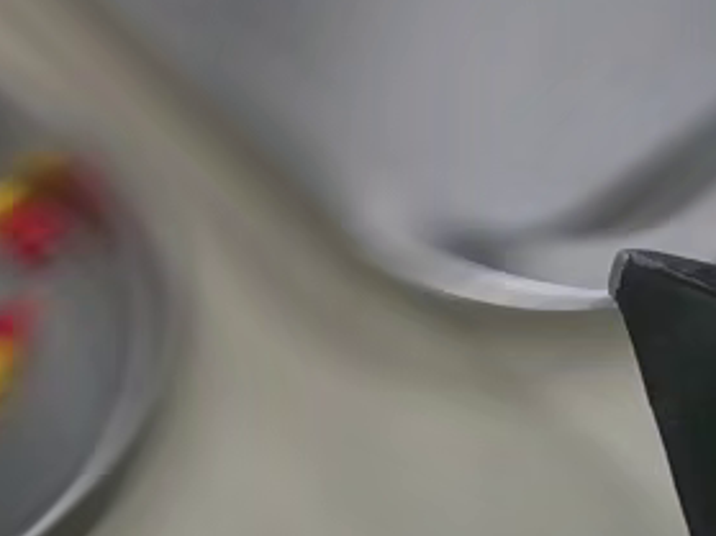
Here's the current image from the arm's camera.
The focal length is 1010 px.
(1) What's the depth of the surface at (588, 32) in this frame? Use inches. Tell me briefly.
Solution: That's 8.8 inches.
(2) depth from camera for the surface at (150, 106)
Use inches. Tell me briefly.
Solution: Roughly 7.2 inches.
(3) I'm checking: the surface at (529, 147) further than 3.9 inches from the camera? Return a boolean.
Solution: true
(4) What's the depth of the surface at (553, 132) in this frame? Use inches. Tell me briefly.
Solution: Looks like 8.0 inches.
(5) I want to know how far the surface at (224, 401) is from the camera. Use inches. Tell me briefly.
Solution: Looks like 6.0 inches.
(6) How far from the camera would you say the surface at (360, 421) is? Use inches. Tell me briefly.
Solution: Maybe 6.2 inches.
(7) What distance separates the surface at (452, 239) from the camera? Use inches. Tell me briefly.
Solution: It's about 6.9 inches away.
